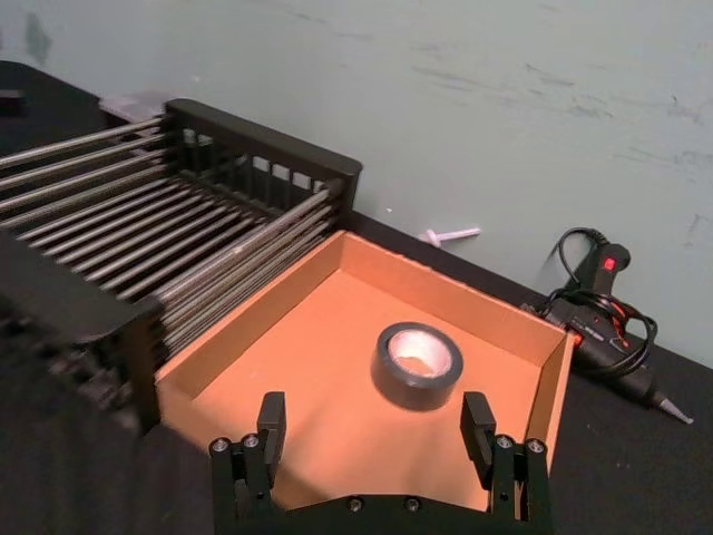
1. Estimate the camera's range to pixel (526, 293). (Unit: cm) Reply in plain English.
Pixel (526, 293) lies at roughly 42 centimeters from the camera.
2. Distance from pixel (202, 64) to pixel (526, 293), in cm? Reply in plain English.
The distance separating pixel (526, 293) and pixel (202, 64) is roughly 46 centimeters.
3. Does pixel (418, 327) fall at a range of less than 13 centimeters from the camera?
no
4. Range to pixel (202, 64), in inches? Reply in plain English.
From the viewpoint of this photo, pixel (202, 64) is 21 inches away.
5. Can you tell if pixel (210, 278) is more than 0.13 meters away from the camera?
yes
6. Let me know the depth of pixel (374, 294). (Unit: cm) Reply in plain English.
Looking through the camera, pixel (374, 294) is about 38 centimeters away.
